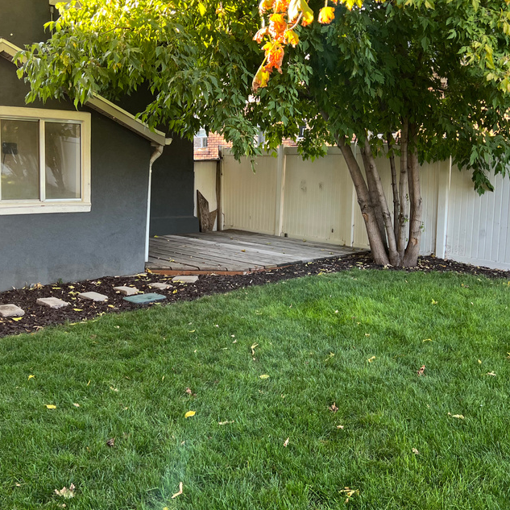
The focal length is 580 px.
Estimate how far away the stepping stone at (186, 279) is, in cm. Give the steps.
Edge pixels: (171, 279), (198, 279)
Actual span ≈ 35.8 cm
Apparent span = 198 - 171 = 27 px
Distance = focal length · actual span / apparent span = 580 · 35.8 / 27 = 769.0 cm
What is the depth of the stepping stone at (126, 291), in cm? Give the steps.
Edge pixels: (114, 290), (139, 290)
Actual span ≈ 30.5 cm
Apparent span = 139 - 114 = 25 px
Distance = focal length · actual span / apparent span = 580 · 30.5 / 25 = 707.6 cm
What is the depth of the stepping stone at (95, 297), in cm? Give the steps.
Edge pixels: (79, 293), (107, 300)
Actual span ≈ 33.4 cm
Apparent span = √((107 - 79)² + (300 - 293)²) = 29 px
Distance = focal length · actual span / apparent span = 580 · 33.4 / 29 = 668.0 cm
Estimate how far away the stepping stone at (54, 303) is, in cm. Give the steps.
Edge pixels: (37, 299), (67, 306)
Actual span ≈ 33.7 cm
Apparent span = √((67 - 37)² + (306 - 299)²) = 31 px
Distance = focal length · actual span / apparent span = 580 · 33.7 / 31 = 630.5 cm
